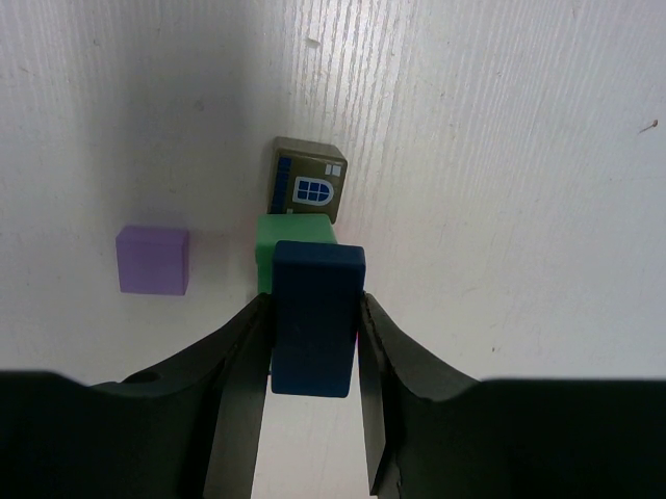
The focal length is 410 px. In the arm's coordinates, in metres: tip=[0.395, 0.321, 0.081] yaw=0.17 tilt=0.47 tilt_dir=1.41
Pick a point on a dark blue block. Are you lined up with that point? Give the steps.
Dark blue block: at (316, 317)
Spot straight below the gripper: (316, 301)
Offset right in the picture ≈ 0.000 m
Offset up in the picture ≈ -0.001 m
Picture right, in the arm's axes = (cos(yaw), sin(yaw)) = (cos(0.17), sin(0.17)) = (0.986, 0.169)
Picture up, in the arm's axes = (-sin(yaw), cos(yaw)) = (-0.169, 0.986)
Move = offset right × picture right + offset up × picture up = 0.000 × (0.986, 0.169) + (-0.001) × (-0.169, 0.986) = (0.000, -0.001) m
New position = tip + move = (0.395, 0.321) + (0.000, -0.001) = (0.395, 0.320) m
Distance to move = √(0.000² + (-0.001)²) = 0.001 m
Lined up (within 0.02 m)? 0.001 < 0.02, so yes
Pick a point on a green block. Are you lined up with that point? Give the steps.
Green block: at (296, 231)
Spot straight below the gripper: (316, 301)
Offset right in the picture ≈ -0.005 m
Offset up in the picture ≈ 0.021 m
Picture right, in the arm's axes = (cos(yaw), sin(yaw)) = (cos(0.17), sin(0.17)) = (0.986, 0.169)
Picture up, in the arm's axes = (-sin(yaw), cos(yaw)) = (-0.169, 0.986)
Move = offset right × picture right + offset up × picture up = -0.005 × (0.986, 0.169) + 0.021 × (-0.169, 0.986) = (-0.008, 0.020) m
New position = tip + move = (0.395, 0.321) + (-0.008, 0.020) = (0.387, 0.341) m
Distance to move = √((-0.008)² + 0.020²) = 0.022 m
Lined up (within 0.02 m)? 0.022 ≥ 0.02, so no
